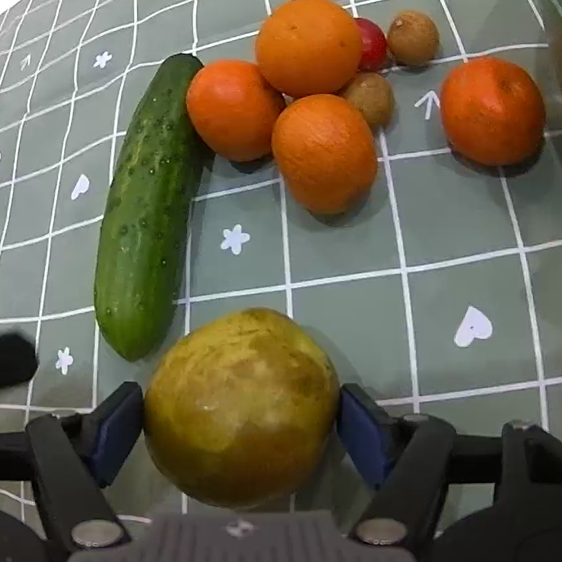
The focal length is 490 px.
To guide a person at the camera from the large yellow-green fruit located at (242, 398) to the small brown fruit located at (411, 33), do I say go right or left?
Right.
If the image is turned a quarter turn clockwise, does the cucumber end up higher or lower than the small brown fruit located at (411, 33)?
Higher.
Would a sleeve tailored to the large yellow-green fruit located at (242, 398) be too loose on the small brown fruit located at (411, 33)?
Yes.
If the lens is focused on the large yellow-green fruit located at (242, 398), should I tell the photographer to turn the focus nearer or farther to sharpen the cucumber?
Farther.
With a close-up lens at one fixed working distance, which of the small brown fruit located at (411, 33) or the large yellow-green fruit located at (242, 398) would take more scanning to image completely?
The large yellow-green fruit.
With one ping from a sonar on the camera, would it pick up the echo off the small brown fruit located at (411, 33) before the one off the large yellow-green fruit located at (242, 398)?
No.
